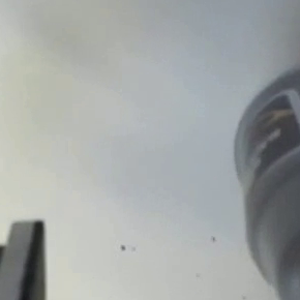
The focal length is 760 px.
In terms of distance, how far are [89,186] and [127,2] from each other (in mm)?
55

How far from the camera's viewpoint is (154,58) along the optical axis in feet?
0.667

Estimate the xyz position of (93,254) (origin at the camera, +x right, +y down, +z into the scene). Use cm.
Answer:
(-1.7, 3.1, 22.8)

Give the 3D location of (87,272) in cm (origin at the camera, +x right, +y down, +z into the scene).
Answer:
(-1.9, 3.8, 23.1)

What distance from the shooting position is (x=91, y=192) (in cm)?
22.0

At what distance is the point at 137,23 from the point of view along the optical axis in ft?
0.658

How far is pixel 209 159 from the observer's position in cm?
21.2

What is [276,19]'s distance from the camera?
7.67 inches

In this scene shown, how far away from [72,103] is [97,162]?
18 mm

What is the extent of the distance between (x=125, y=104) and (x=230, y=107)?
2.8 cm

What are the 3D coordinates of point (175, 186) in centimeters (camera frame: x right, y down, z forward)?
(0.7, 1.0, 21.6)

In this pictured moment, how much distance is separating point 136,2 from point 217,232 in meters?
0.069

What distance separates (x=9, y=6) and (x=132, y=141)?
5.0cm

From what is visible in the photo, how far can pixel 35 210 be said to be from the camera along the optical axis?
0.226m

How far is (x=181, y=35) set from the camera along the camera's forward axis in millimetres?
200

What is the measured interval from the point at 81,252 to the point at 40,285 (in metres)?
0.095

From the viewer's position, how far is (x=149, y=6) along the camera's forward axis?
199mm

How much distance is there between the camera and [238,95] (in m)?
0.204
